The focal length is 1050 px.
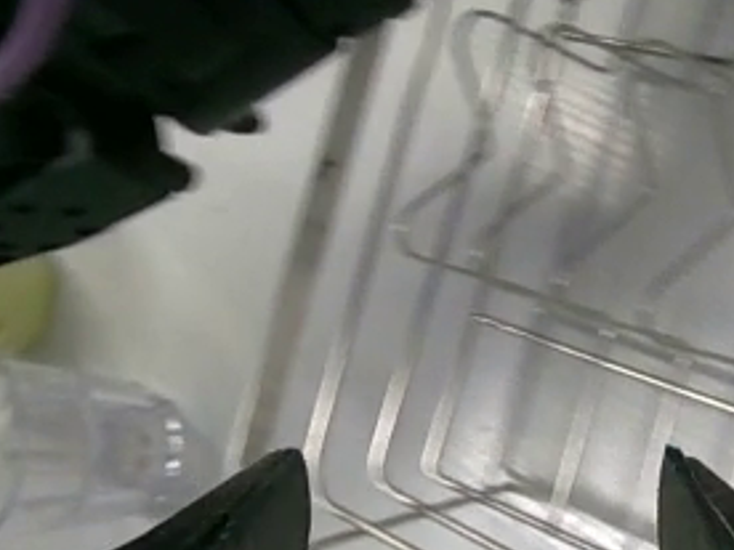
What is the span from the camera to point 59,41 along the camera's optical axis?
0.275 meters

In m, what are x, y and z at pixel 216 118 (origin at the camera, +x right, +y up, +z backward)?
(-0.042, 0.044, -0.312)

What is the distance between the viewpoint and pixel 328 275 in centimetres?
47.7

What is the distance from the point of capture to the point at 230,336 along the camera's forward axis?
512mm

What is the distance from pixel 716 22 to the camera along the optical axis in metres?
0.371

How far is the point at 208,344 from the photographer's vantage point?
0.521 meters

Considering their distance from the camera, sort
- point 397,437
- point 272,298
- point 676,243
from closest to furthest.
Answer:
point 676,243
point 397,437
point 272,298

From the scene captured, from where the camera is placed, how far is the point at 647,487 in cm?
35.9

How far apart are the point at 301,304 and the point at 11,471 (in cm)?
14.2

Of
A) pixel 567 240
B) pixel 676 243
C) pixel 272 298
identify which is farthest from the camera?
pixel 272 298

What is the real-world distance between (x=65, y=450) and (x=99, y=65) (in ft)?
0.762

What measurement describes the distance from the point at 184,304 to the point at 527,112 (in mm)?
209

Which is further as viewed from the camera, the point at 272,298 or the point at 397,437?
the point at 272,298

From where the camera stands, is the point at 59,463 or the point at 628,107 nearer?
the point at 628,107

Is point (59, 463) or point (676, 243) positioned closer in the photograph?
point (676, 243)

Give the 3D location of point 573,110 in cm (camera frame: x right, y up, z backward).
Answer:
(8.0, 6.4, -40.5)

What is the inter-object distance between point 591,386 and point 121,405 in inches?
9.23

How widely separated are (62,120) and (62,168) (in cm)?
1.3

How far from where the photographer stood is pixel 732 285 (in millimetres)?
351

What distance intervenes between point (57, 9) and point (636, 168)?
21.4 centimetres

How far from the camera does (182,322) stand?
1.760ft

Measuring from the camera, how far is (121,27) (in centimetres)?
27.0

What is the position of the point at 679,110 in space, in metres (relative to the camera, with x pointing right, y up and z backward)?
(0.114, 0.061, -0.375)
